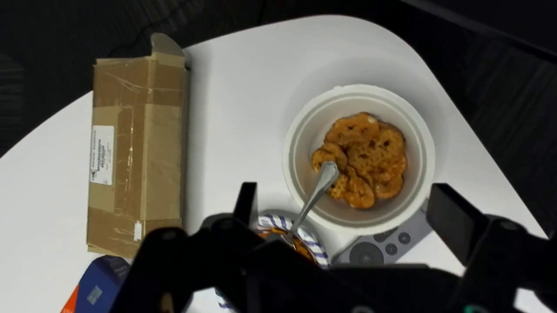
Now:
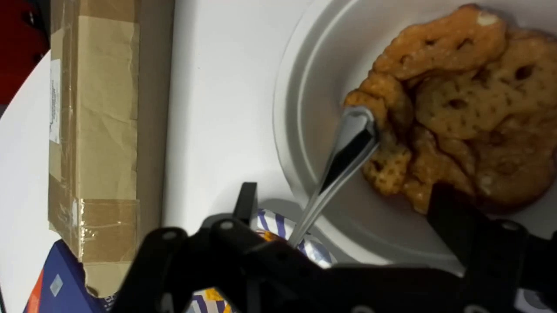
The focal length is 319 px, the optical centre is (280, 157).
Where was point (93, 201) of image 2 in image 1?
[153, 221]
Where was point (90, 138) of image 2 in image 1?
[152, 179]
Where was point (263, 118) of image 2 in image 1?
[259, 161]
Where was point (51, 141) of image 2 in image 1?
[96, 183]
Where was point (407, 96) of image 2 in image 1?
[343, 152]
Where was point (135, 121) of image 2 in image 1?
[179, 167]
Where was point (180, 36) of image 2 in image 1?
[196, 109]
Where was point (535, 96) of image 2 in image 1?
[391, 153]
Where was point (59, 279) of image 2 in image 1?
[98, 289]
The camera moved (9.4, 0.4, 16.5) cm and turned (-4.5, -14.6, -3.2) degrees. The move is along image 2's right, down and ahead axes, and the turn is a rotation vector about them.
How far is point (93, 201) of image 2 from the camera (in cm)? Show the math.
Same point in image 1: (153, 221)
Lens distortion: small
With the camera's turn undone = (153, 221) rotated by (4.5, 14.6, 3.2) degrees = (239, 187)
Parallax in x = 239 − 93 = 146 px
Pixels from centre = 239 − 280 = -41 px
Depth = (focal length × move right − pixels from centre × move ahead) ÷ parallax = (319 × 9.4 − (-41) × 16.5) ÷ 146 = (2998.6 − (-676.5)) ÷ 146 = 3675.1 ÷ 146 = 25.2 cm
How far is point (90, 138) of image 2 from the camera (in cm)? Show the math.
Same point in image 1: (152, 179)
Lens distortion: small
With the camera's turn undone = (152, 179) rotated by (4.5, 14.6, 3.2) degrees = (239, 149)
Parallax in x = 239 − 90 = 149 px
Pixels from centre = 239 − 280 = -41 px
Depth = (focal length × move right − pixels from centre × move ahead) ÷ parallax = (319 × 9.4 − (-41) × 16.5) ÷ 149 = (2998.6 − (-676.5)) ÷ 149 = 3675.1 ÷ 149 = 24.7 cm
